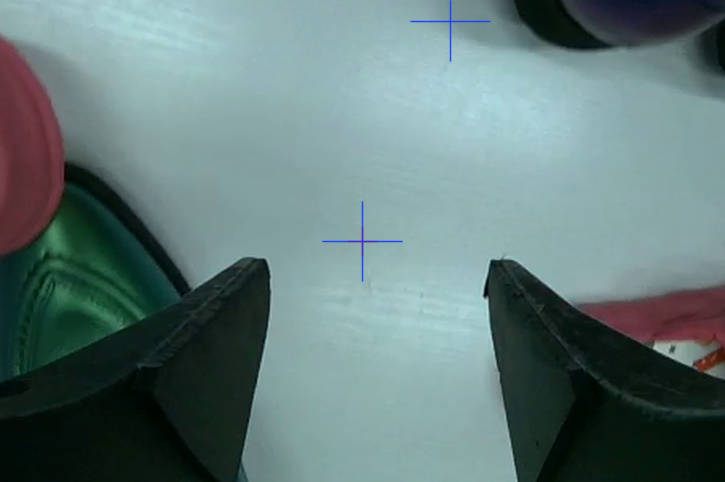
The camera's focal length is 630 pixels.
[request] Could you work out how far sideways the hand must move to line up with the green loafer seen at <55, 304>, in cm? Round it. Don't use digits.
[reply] left thirteen centimetres
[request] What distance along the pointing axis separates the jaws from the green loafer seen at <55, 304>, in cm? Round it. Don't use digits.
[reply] four centimetres
